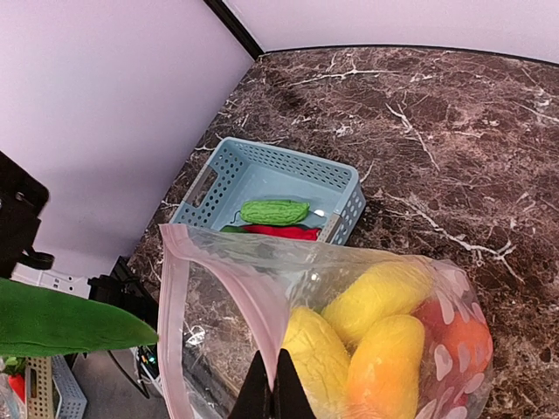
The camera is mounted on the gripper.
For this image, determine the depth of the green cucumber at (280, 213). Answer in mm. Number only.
453
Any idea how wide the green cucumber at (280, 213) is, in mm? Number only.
39
